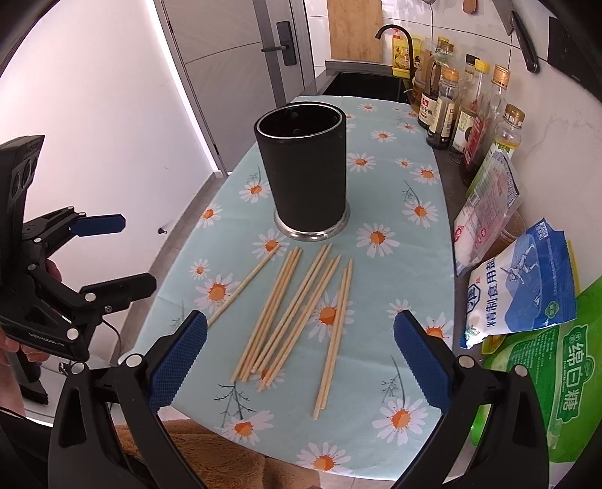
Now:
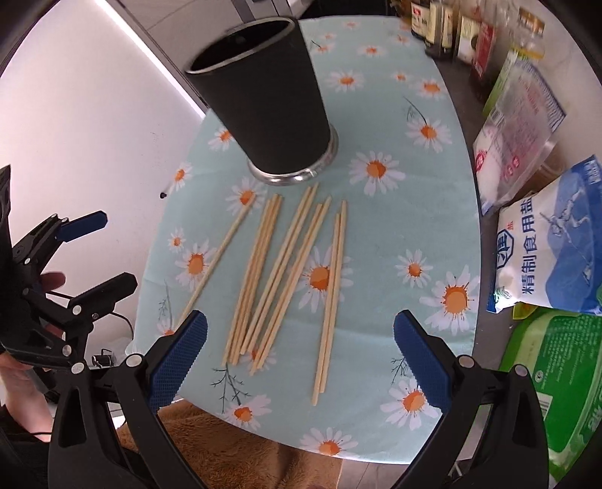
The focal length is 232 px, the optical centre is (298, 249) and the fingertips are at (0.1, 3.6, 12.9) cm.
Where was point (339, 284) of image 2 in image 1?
[343, 321]
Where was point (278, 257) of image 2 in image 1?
[295, 296]
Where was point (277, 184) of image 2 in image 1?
[298, 239]
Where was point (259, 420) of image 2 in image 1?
[259, 435]
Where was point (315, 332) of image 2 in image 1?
[320, 358]
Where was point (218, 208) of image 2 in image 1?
[244, 249]
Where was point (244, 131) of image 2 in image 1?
[288, 191]
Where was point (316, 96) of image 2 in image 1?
[343, 173]
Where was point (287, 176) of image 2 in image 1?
[307, 235]
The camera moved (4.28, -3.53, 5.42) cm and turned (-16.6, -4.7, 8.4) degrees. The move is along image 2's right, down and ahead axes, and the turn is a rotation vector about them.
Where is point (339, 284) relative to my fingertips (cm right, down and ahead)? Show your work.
Match in image 1: (343, 321)
Lens distortion: too large to triangulate
Estimated depth ≈ 21.6 cm
Right of the camera = (x - centre x) * depth / focal length = (339 - 298) * 21.6 / 232 = 3.8 cm
Down from the camera = (y - centre y) * depth / focal length = (284 - 249) * 21.6 / 232 = 3.3 cm
From the fingertips = (right, down, depth) - fingertips = (3.8, 3.3, 21.6) - (0.1, 3.6, 12.9) = (3.7, -0.3, 8.7) cm
Between the fingers? no
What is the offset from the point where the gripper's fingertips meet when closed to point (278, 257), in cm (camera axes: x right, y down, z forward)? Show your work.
Match in image 1: (295, 296)
Lens distortion: small
Without the rotation = (295, 296) rotated by (16.6, 4.7, -8.4) degrees = (316, 227)
Shift in x = 316 - 278 = 38 px
Pixels from centre = 316 - 298 = 18 px
Depth = (focal length * move right - pixels from centre * move ahead) / shift = (232 * 4.28 - 18 * 5.42) / 38 = (992.96 - 97.56) / 38 = 895.4 / 38 = 23.6 cm
Right of the camera = (x - centre x) * depth / focal length = (278 - 298) * 23.6 / 232 = -2.0 cm
Down from the camera = (y - centre y) * depth / focal length = (257 - 249) * 23.6 / 232 = 0.8 cm
From the fingertips = (right, down, depth) - fingertips = (-2.0, 0.8, 23.6) - (0.1, 3.6, 12.9) = (-2.1, -2.8, 10.7) cm
Between the fingers? no
